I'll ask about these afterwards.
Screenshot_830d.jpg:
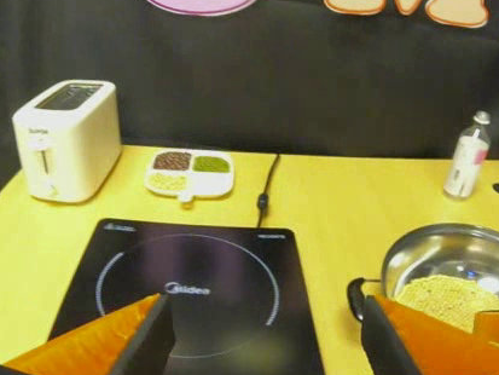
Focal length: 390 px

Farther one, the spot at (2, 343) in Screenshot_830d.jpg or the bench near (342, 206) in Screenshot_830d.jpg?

The bench near (342, 206) in Screenshot_830d.jpg is deeper.

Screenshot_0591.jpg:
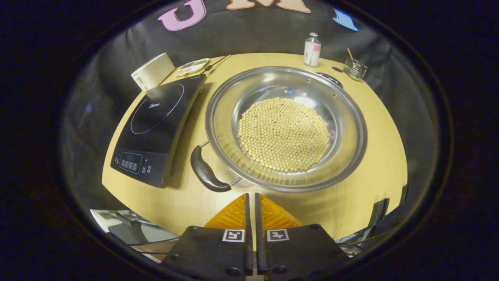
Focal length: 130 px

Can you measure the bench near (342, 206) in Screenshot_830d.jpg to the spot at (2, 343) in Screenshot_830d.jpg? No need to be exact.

Around 57cm, point to point.

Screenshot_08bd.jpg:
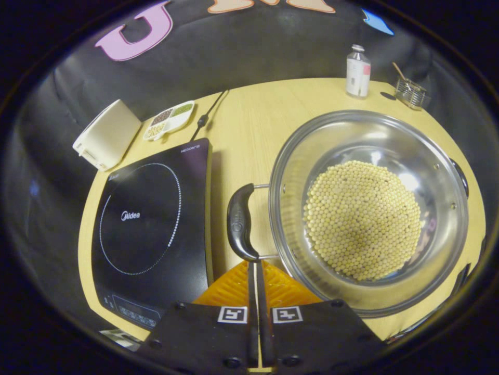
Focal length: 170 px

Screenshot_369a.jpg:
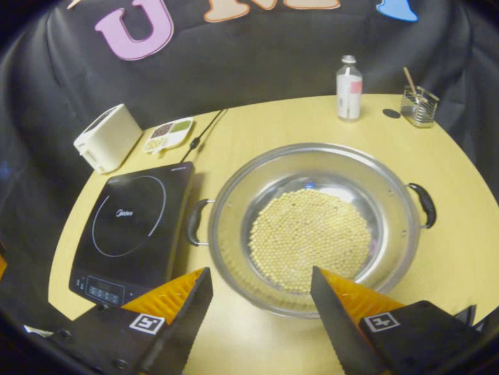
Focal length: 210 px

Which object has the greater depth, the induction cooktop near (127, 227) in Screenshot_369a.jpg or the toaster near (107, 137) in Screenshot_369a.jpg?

The toaster is more distant.

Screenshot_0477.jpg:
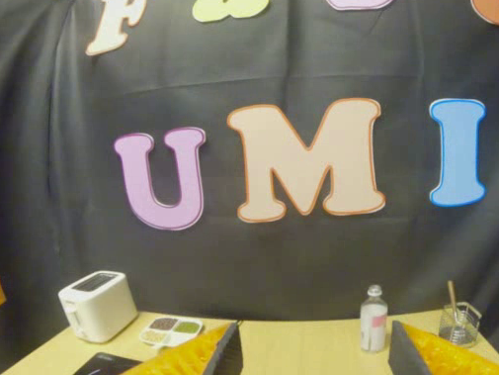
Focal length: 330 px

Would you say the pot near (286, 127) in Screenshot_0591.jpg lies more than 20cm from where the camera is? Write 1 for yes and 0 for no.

1

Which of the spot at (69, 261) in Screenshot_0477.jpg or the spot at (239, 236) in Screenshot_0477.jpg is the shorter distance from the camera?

That's the spot at (239, 236) in Screenshot_0477.jpg.

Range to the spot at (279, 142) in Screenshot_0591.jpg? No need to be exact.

It's 23cm away.

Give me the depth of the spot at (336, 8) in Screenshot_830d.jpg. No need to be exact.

It's roughly 61cm from the lens.

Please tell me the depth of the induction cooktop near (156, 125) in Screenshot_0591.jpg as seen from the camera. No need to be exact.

The camera is 23cm from the induction cooktop near (156, 125) in Screenshot_0591.jpg.

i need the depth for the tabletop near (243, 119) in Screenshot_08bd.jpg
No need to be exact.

It's roughly 34cm from the lens.

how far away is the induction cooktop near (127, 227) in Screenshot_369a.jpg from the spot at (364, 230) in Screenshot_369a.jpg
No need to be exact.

Estimated: 41cm.

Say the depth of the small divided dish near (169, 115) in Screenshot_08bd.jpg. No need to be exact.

42cm.

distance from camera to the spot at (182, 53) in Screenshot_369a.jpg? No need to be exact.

Around 46cm.

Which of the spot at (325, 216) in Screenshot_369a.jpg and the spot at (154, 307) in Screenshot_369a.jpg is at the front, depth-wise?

The spot at (154, 307) in Screenshot_369a.jpg is closest.

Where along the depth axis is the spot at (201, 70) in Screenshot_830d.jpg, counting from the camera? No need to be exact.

It's about 70cm away.

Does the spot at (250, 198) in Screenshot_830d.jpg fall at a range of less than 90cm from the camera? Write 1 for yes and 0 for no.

1

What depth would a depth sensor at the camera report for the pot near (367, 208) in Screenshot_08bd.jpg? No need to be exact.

I'd estimate 18cm.

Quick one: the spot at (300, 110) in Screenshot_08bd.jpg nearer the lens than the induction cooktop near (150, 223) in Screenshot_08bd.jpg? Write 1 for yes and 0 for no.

0

